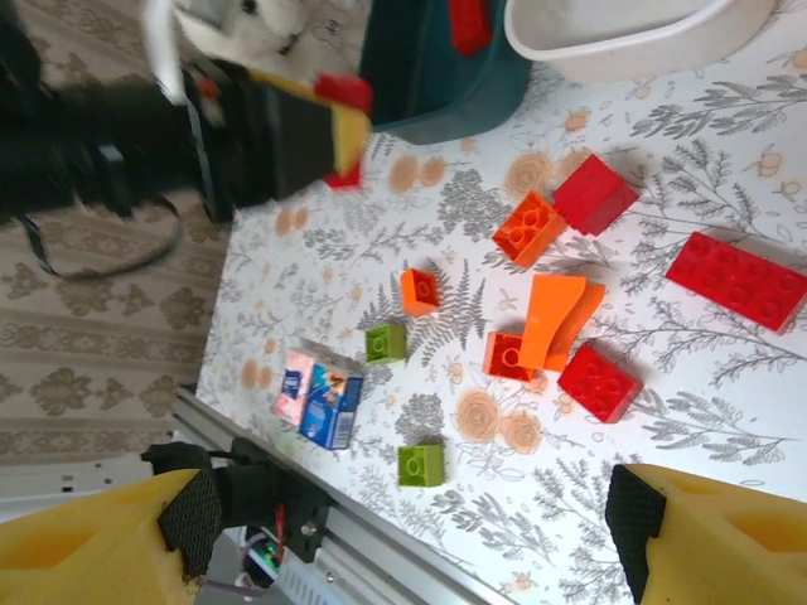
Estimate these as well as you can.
The green lego at (x=421, y=469) sits 393 mm from the camera.
Counting only the direction the gripper points, the red lego at (x=738, y=280) is ahead of the jaw tips by 173 mm.
From the hand's current position, the red lego at (x=738, y=280) is to the right.
